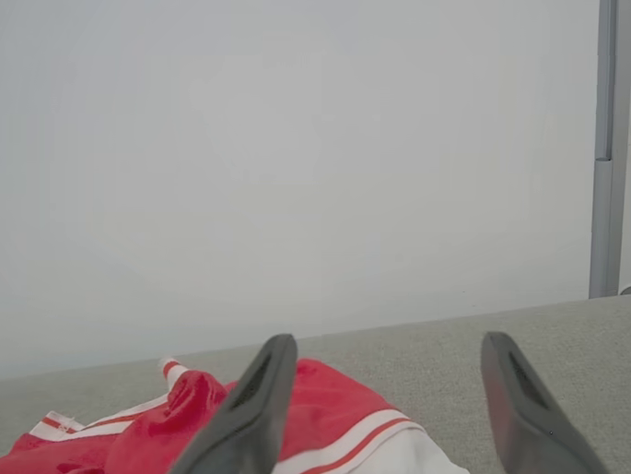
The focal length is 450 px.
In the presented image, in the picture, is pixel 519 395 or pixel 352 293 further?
pixel 352 293

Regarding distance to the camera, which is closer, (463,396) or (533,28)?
(463,396)

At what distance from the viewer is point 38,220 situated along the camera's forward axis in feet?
1.884

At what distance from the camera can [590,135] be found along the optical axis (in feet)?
1.623

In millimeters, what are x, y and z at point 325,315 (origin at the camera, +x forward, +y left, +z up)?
(581, -13, -101)

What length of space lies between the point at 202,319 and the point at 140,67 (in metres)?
0.296

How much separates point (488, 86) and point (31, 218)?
0.545 m

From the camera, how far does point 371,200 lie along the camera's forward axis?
1.757 feet

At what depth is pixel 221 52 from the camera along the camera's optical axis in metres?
0.506

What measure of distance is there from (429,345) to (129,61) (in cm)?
42.4

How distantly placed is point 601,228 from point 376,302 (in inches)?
12.30

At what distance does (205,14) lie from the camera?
1.632 ft

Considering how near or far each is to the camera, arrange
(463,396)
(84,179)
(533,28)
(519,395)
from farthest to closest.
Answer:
1. (84,179)
2. (533,28)
3. (463,396)
4. (519,395)

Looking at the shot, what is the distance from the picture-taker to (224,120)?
52.4 centimetres

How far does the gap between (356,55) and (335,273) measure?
249 mm

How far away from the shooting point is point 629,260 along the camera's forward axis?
1.861 feet

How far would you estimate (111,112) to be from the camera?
532 mm

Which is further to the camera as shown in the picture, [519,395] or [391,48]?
[391,48]

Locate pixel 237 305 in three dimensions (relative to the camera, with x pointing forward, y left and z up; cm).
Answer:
(58.6, 9.7, -8.7)

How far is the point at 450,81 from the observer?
0.494 m

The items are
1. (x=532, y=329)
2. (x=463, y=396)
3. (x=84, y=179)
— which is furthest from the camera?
(x=84, y=179)

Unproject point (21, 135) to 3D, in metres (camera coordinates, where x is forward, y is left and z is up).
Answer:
(0.546, 0.320, 0.111)

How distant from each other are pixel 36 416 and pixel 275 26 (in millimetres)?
430
